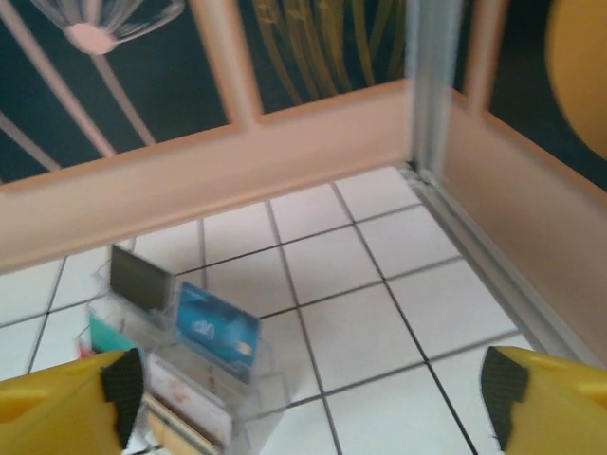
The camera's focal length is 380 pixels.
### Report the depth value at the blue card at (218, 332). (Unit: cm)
Depth: 29.2 centimetres.

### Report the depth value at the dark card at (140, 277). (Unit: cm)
Depth: 33.0 centimetres.

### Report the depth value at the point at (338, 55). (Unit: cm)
Depth: 47.3 centimetres.

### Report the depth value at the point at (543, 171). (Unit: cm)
Depth: 36.7 centimetres.

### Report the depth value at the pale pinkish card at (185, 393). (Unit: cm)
Depth: 28.3 centimetres.

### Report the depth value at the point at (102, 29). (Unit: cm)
Depth: 40.0 centimetres.

